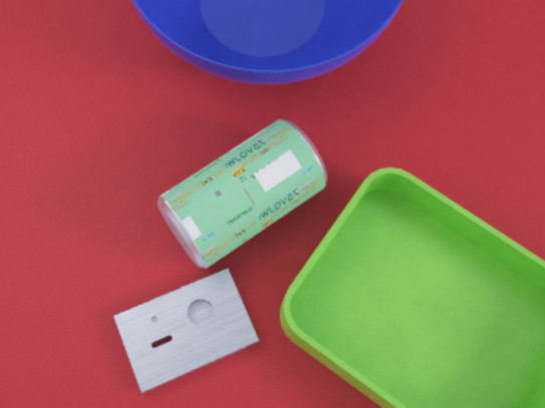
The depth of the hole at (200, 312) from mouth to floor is 9 mm.
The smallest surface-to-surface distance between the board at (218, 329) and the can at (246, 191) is 9 mm.
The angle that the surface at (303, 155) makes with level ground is 18 deg.
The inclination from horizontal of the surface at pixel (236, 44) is 1 deg.
